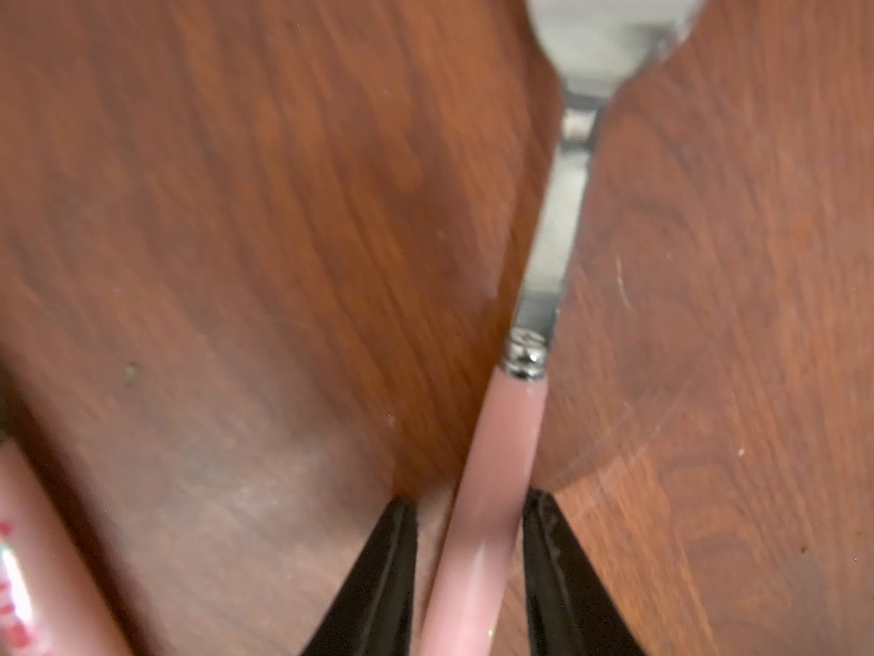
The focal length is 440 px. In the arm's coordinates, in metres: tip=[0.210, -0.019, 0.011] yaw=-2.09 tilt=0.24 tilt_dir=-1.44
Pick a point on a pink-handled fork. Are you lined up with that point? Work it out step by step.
Pink-handled fork: pixel (552, 243)
Going straight down, the gripper lands at: (477, 523)
Offset right in the image ≈ 0.014 m
Offset up in the image ≈ 0.059 m
Image right, in the arm's axes = (cos(yaw), sin(yaw)) = (cos(-2.09), sin(-2.09)) = (-0.496, -0.868)
Image up, in the arm's axes = (-sin(yaw), cos(yaw)) = (0.868, -0.496)
Move = offset right × image right + offset up × image up = 0.014 × (-0.496, -0.868) + 0.059 × (0.868, -0.496) = (0.044, -0.041) m
Target = tip + move = (0.210, -0.019) + (0.044, -0.041) = (0.254, -0.060) m
Distance to move = √(0.044² + (-0.041)²) = 0.060 m
Lined up (within 0.02 m)? 0.060 ≥ 0.02, so no
